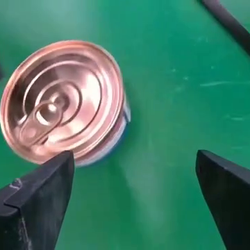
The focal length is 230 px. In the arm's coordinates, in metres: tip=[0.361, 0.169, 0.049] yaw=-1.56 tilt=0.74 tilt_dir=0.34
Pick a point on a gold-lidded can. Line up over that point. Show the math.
Gold-lidded can: at (63, 101)
Where the gripper would land: (154, 174)
Offset right in the image ≈ -0.051 m
Offset up in the image ≈ 0.044 m
Image right, in the arm's axes = (cos(yaw), sin(yaw)) = (cos(-1.56), sin(-1.56)) = (0.011, -1.000)
Image up, in the arm's axes = (-sin(yaw), cos(yaw)) = (1.000, 0.011)
Move = offset right · image right + offset up · image up = -0.051 · (0.011, -1.000) + 0.044 · (1.000, 0.011) = (0.043, 0.051) m
Target = tip + move = (0.361, 0.169) + (0.043, 0.051) = (0.404, 0.220) m
Length of the move = √(0.043² + 0.051²) = 0.067 m
Lined up before moving (within 0.02 m)? 0.067 ≥ 0.02, so no
